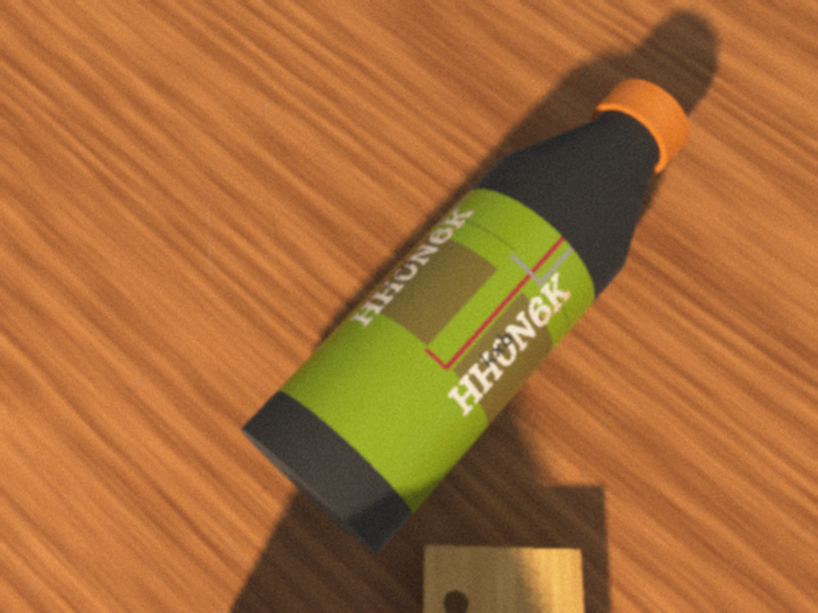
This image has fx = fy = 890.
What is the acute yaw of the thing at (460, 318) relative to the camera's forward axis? ~42°
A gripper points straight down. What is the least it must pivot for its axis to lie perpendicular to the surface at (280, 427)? ~30°
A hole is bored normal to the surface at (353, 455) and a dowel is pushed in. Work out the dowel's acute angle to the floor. ~73°
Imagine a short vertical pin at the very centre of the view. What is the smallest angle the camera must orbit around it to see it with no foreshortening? ~69°
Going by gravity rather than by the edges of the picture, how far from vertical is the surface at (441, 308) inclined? ~87°
